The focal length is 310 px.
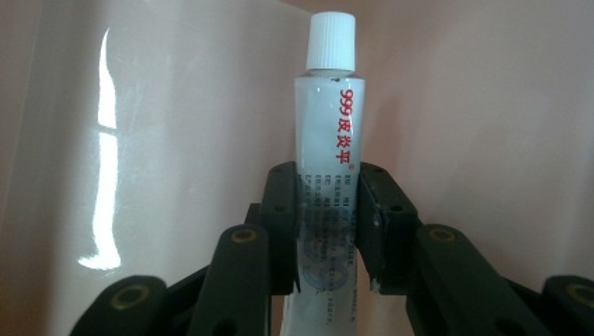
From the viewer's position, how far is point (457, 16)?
10.3cm

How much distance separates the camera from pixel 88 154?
0.14m

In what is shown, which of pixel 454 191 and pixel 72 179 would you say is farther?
pixel 72 179

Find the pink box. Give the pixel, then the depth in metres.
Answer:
[175,139], 0.146 metres

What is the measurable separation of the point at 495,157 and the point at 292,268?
0.06m

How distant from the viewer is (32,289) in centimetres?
13.3

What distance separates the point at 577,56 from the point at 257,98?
0.12 meters

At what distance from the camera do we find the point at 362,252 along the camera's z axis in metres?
0.09

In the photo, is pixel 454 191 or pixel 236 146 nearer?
pixel 454 191

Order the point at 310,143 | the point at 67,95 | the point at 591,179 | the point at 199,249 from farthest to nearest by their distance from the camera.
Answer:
the point at 199,249 → the point at 67,95 → the point at 310,143 → the point at 591,179

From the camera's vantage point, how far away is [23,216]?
129 millimetres

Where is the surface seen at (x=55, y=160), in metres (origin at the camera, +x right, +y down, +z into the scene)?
(-0.105, -0.003, 0.131)

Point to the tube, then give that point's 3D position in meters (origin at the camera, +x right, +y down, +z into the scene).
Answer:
(328, 133), at (0.009, -0.010, 0.092)

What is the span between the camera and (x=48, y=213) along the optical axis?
13.2 cm

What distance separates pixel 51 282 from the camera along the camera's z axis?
0.442ft

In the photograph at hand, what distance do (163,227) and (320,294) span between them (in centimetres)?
9.0

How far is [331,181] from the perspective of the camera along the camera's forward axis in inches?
3.71

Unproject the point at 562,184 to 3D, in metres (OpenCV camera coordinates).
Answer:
(0.060, 0.004, 0.068)

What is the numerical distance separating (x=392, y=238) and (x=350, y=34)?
62 millimetres
